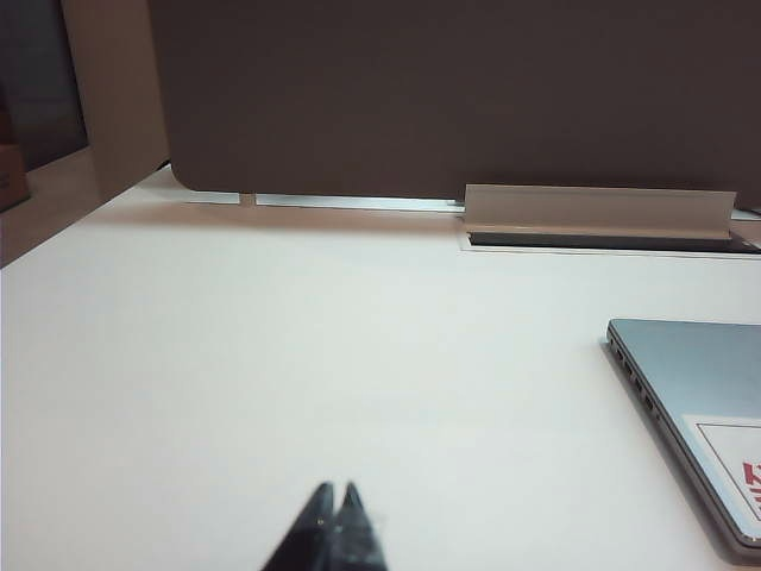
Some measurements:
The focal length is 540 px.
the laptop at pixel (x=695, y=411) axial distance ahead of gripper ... 21cm
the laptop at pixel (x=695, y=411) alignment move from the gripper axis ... 21cm right; 17cm down
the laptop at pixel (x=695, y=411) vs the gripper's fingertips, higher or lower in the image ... higher
